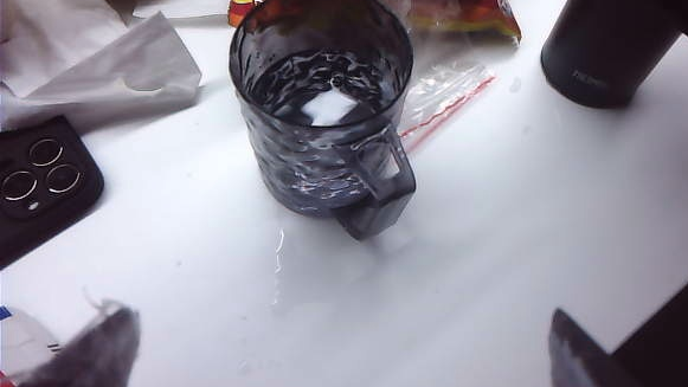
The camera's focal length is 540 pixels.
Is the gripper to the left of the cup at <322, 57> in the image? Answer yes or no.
no
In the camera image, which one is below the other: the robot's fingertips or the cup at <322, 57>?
The robot's fingertips appear below the cup at <322, 57> in the camera image.
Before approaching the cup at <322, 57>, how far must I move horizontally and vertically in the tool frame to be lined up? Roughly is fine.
Move the gripper 1 inch left and 1 inch down.
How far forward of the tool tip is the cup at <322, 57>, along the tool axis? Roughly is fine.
Estimated 7 inches.
